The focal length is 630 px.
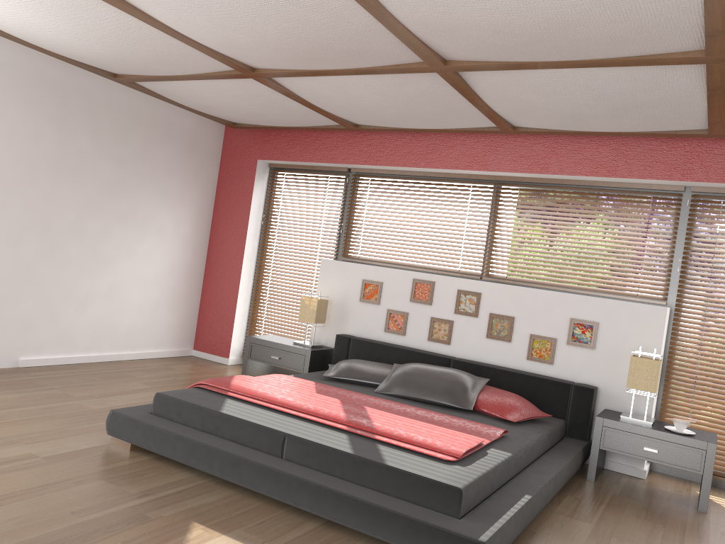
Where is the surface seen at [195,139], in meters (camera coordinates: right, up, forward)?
(-1.66, 1.33, 6.27)

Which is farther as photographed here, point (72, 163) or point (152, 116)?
point (152, 116)

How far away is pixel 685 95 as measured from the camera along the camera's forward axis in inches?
136

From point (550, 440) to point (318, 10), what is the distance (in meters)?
2.92

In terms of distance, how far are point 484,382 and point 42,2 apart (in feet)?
11.8

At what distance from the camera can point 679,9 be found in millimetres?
2490

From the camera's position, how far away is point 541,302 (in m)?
4.78

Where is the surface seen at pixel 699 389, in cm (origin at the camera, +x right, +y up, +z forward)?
(243, -85, 453)

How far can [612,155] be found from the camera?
15.4 ft

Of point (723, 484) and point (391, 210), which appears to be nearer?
point (723, 484)

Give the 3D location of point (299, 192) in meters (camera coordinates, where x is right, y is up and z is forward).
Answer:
(-0.63, 0.80, 6.31)

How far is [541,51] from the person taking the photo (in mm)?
3090

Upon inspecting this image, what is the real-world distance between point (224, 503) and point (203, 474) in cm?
37

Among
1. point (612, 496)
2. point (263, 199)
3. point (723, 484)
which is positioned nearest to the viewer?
point (612, 496)

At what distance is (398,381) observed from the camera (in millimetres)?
4418

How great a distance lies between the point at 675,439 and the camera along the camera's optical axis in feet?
12.7

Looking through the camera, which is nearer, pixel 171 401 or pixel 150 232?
pixel 171 401

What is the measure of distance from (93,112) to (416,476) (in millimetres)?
4177

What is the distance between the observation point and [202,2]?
3077mm

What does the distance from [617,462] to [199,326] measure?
165 inches

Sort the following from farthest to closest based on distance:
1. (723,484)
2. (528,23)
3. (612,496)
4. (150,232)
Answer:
(150,232) > (723,484) > (612,496) > (528,23)

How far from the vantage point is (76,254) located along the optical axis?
528 cm

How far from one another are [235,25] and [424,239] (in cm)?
278
